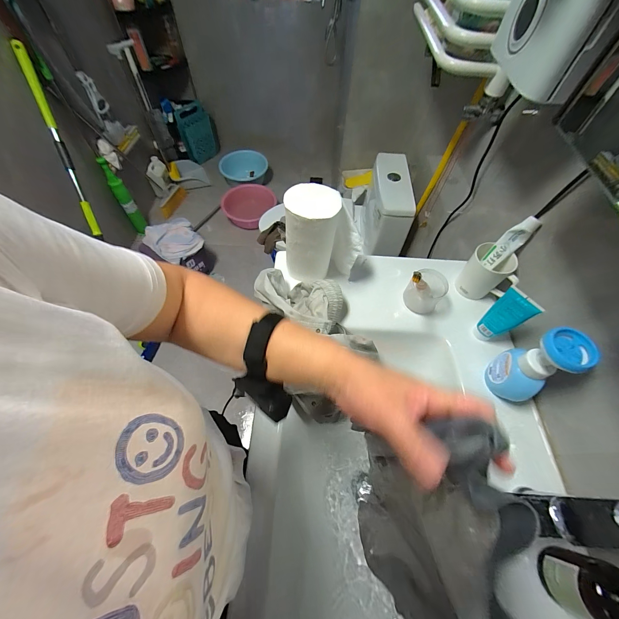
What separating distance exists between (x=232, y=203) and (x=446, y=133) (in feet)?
4.300

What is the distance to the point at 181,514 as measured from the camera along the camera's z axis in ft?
0.594

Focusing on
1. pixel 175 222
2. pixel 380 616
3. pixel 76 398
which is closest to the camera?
pixel 76 398

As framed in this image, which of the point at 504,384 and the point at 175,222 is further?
the point at 175,222

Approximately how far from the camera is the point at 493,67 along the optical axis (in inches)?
23.18

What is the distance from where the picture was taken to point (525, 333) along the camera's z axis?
21.26 inches

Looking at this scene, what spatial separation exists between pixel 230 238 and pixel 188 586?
1971 mm

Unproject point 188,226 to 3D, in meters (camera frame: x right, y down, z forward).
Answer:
(-0.693, -0.479, 1.562)

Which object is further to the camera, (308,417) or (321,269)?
(321,269)

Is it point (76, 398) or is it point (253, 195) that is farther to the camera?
point (253, 195)

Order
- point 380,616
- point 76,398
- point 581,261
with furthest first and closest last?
point 581,261 → point 380,616 → point 76,398

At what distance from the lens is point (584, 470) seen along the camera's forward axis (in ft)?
1.386

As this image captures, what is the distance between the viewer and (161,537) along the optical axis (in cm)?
16.5

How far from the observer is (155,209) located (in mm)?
1863

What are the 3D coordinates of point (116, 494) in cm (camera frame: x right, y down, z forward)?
(-10.9, 10.4, 15.3)

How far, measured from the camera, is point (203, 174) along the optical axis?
2170 millimetres

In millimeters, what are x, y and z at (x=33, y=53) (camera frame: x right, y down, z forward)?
(-1069, -994, 1055)

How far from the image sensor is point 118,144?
1.528 m

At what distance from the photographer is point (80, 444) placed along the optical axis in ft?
0.475

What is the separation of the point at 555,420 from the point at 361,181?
1.437m

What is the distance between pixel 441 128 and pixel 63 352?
4.872ft

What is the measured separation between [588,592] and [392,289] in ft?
1.684

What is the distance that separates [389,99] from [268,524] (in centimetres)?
170.0
